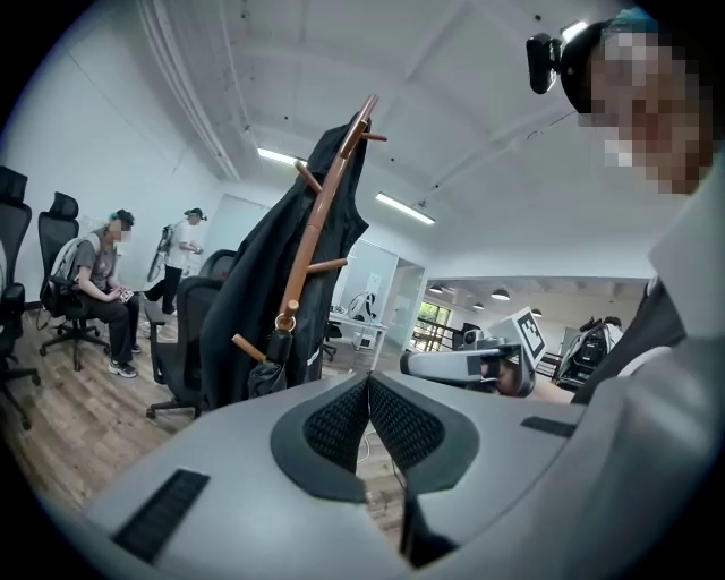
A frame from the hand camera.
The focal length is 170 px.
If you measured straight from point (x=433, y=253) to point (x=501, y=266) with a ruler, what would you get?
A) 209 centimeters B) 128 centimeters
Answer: A
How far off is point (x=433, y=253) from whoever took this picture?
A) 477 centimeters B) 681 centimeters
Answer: A
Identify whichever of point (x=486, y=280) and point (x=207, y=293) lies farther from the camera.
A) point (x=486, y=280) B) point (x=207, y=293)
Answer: A
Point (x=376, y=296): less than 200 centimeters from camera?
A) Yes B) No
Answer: B
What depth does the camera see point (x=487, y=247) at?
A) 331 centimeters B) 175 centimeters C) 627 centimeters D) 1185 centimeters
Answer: A
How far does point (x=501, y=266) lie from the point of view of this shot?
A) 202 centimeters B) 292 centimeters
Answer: B
